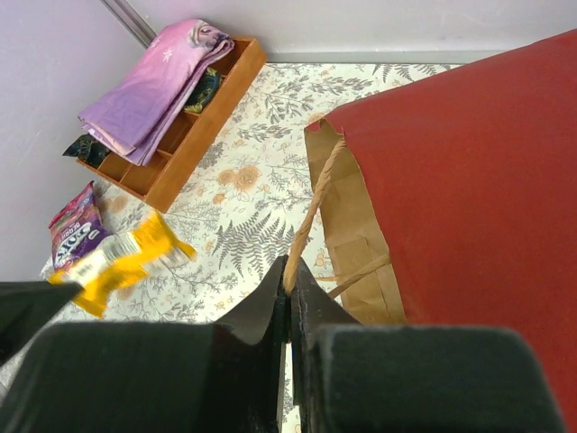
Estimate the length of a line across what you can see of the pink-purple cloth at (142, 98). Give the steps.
Real span ~ 28.6 cm
Opposite edges: (108, 146), (200, 20)
Apparent span = sqrt((200 - 108)**2 + (146 - 20)**2) = 156 px
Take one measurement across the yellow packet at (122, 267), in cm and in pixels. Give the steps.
Real span ~ 5.1 cm
Opposite edges: (104, 239), (133, 283)
Apparent span = sqrt((133 - 104)**2 + (283 - 239)**2) = 53 px
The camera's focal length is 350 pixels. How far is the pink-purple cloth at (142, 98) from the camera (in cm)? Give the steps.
Distance = focal length * real span / apparent span = 350 * 28.6 / 156 = 64.2 cm
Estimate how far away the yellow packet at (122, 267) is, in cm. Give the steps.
Distance = focal length * real span / apparent span = 350 * 5.1 / 53 = 33.7 cm
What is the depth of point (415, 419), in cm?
2.9
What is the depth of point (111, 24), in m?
0.728
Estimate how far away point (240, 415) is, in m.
0.042
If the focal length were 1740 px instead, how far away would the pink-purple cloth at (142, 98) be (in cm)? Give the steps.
Distance = focal length * real span / apparent span = 1740 * 28.6 / 156 = 319.0 cm
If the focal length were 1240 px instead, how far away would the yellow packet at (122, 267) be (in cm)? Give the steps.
Distance = focal length * real span / apparent span = 1240 * 5.1 / 53 = 119.3 cm
